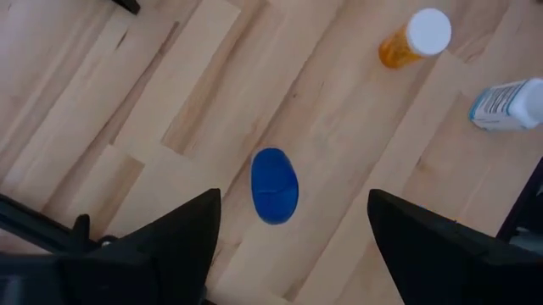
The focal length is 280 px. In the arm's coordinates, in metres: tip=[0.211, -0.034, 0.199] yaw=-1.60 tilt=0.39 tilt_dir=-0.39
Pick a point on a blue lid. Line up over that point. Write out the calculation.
Blue lid: pixel (274, 181)
Spot straight below the gripper: (264, 180)
Error right in the picture ≈ 0.008 m
Error up in the picture ≈ -0.001 m
Picture right, in the arm's axes = (cos(yaw), sin(yaw)) = (cos(-1.60), sin(-1.60)) = (-0.029, -1.000)
Picture up, in the arm's axes = (-sin(yaw), cos(yaw)) = (1.000, -0.029)
Move = error right · picture right + error up · picture up = 0.008 · (-0.029, -1.000) + (-0.001) · (1.000, -0.029) = (-0.001, -0.008) m
Target = tip + move = (0.211, -0.034) + (-0.001, -0.008) = (0.210, -0.042) m
Length of the move = √((-0.001)² + (-0.008)²) = 0.008 m
Lined up already (within 0.02 m)? 0.008 < 0.02, so yes
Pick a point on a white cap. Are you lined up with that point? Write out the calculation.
White cap: pixel (428, 30)
Spot straight below the gripper: (264, 180)
Error right in the picture ≈ 0.164 m
Error up in the picture ≈ 0.145 m
Picture right, in the arm's axes = (cos(yaw), sin(yaw)) = (cos(-1.60), sin(-1.60)) = (-0.029, -1.000)
Picture up, in the arm's axes = (-sin(yaw), cos(yaw)) = (1.000, -0.029)
Move = error right · picture right + error up · picture up = 0.164 · (-0.029, -1.000) + 0.145 · (1.000, -0.029) = (0.140, -0.168) m
Target = tip + move = (0.211, -0.034) + (0.140, -0.168) = (0.351, -0.202) m
Length of the move = √(0.140² + (-0.168)²) = 0.219 m
Lined up (within 0.02 m)? 0.219 ≥ 0.02, so no
